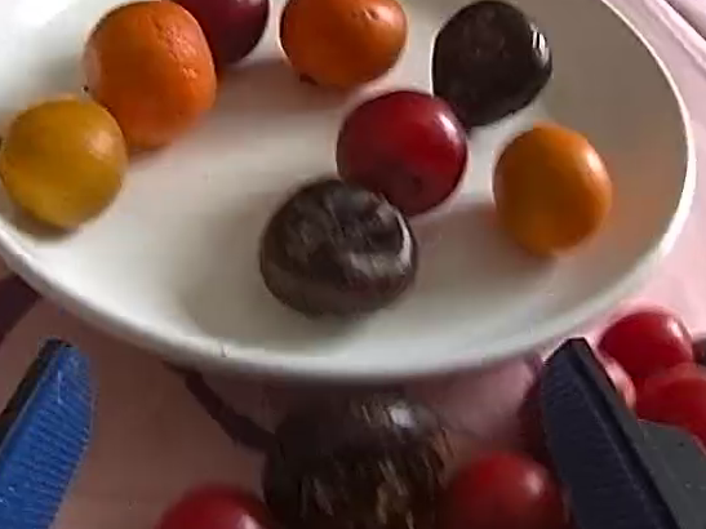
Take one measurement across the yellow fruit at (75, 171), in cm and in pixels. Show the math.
Real size ≈ 3.7 cm
Edge pixels: (18, 114), (108, 204)
Size in the image = √((108 − 18)² + (204 − 114)²) = 127 px
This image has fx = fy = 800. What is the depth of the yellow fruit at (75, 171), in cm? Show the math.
Distance = focal length × real size ÷ size in the image = 800 × 3.7 ÷ 127 = 23.3 cm
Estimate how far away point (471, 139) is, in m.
0.285
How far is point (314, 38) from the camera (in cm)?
27.4
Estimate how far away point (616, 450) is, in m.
0.089
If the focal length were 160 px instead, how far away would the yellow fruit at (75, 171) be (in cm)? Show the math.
Distance = focal length × real size ÷ size in the image = 160 × 3.7 ÷ 127 = 4.7 cm
